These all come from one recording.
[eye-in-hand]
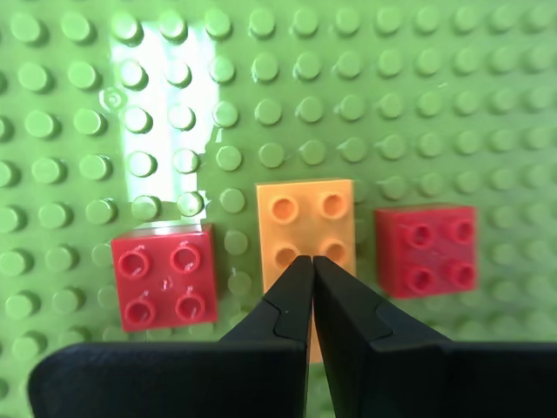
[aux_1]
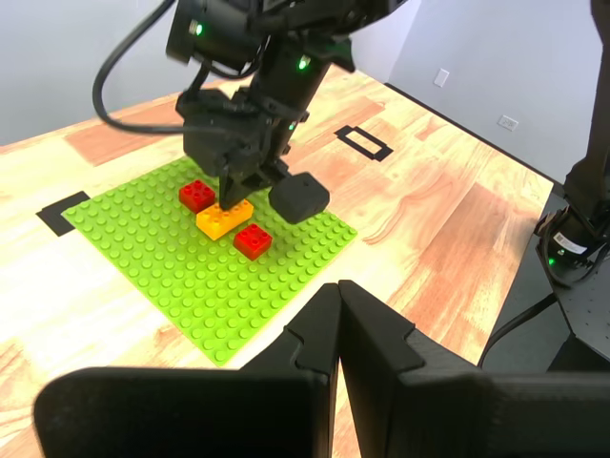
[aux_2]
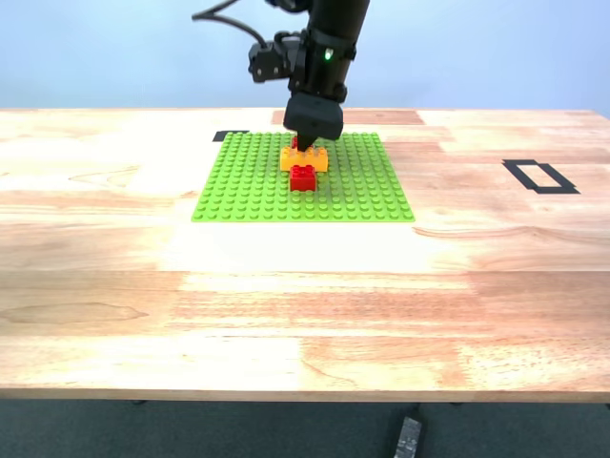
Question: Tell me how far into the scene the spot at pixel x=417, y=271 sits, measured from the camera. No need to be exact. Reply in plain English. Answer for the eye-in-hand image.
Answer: The camera sees the spot at pixel x=417, y=271 at a depth of 12 cm.

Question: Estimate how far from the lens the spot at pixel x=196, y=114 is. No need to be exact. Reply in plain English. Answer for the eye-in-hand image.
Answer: The image puts the spot at pixel x=196, y=114 at a depth of 13 cm.

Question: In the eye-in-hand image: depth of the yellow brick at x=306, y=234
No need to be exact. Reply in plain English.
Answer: The distance between the camera and the yellow brick at x=306, y=234 comes out to 12 cm.

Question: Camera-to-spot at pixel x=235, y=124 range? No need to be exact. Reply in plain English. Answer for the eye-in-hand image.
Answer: The distance between the lens and the spot at pixel x=235, y=124 is 13 cm.

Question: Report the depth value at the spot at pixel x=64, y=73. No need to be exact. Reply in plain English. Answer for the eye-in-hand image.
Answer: The camera is separated from the spot at pixel x=64, y=73 by 12 cm.

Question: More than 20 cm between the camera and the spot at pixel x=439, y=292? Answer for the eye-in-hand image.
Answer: No

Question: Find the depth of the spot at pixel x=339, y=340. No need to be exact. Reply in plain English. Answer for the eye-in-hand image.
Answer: The z-distance from the camera to the spot at pixel x=339, y=340 is 7 cm.

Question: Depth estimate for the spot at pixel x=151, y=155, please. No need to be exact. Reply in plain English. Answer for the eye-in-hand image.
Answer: The image puts the spot at pixel x=151, y=155 at a depth of 13 cm.

